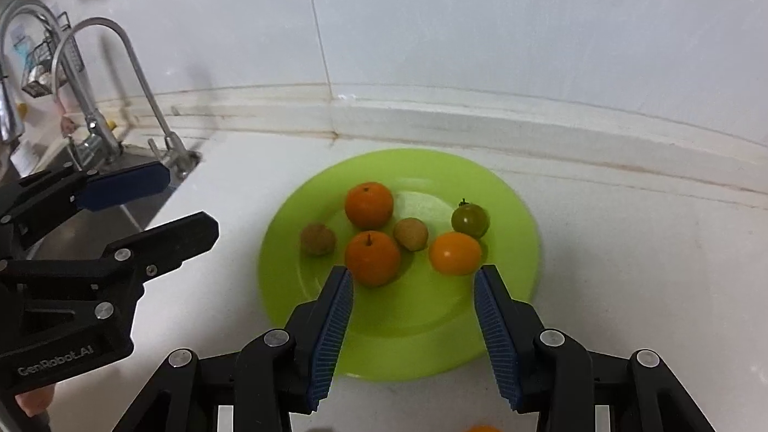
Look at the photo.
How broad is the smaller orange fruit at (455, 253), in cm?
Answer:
Around 3.9 centimeters across.
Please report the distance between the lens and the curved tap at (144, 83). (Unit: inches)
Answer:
12.1 inches from the camera.
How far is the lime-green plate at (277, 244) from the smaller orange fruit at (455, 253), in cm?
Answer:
Roughly 14.5 centimeters.
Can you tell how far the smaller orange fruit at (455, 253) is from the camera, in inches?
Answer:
The depth is 9.1 inches.
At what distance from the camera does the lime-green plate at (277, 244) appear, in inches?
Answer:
It's 10.3 inches away.
